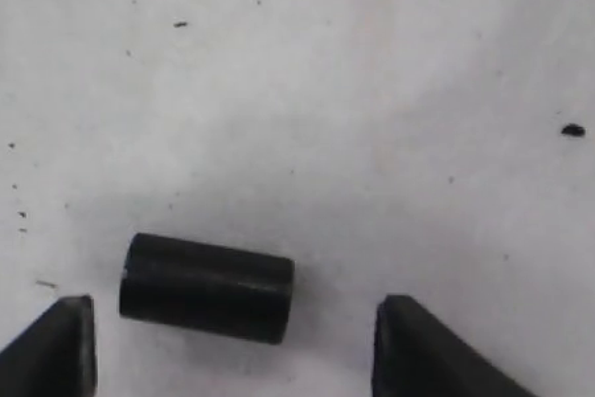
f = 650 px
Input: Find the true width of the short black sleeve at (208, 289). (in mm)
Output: 18 mm
